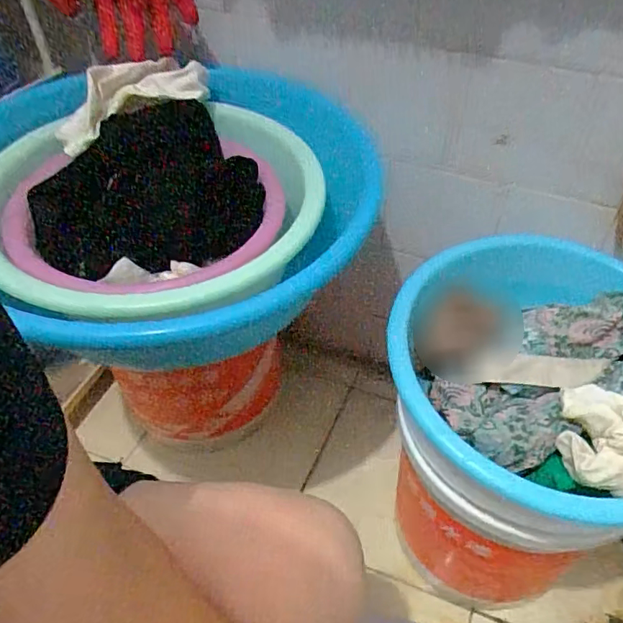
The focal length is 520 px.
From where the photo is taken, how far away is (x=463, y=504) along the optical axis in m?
0.522

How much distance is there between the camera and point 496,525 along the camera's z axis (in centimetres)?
51.0

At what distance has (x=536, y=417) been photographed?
478mm

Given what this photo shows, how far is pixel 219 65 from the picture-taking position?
0.645 m

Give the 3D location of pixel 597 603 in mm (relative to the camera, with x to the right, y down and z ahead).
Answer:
(412, 419, 721)

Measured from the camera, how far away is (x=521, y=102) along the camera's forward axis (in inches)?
23.33

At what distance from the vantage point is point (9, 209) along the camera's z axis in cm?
56.2

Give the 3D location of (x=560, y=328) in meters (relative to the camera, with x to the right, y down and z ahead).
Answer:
(0.251, 0.017, 0.509)

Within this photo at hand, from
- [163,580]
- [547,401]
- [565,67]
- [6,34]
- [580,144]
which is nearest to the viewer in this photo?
[163,580]

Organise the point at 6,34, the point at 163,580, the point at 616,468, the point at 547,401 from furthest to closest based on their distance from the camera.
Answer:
the point at 6,34, the point at 547,401, the point at 616,468, the point at 163,580

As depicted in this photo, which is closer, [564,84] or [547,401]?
[547,401]

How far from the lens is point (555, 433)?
0.463 meters

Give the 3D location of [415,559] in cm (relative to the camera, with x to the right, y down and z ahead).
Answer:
(14.4, 34.2, 70.9)

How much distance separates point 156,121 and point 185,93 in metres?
0.051

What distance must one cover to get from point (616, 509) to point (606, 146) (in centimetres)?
41.4

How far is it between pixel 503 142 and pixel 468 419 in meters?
0.346

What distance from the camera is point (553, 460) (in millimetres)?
464

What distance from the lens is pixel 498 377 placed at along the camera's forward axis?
0.513 meters

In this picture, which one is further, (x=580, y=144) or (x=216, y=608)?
(x=580, y=144)

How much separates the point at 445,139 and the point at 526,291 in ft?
0.720

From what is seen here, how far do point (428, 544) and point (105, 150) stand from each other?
621 mm

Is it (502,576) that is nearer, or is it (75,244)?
(75,244)

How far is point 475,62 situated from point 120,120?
400mm
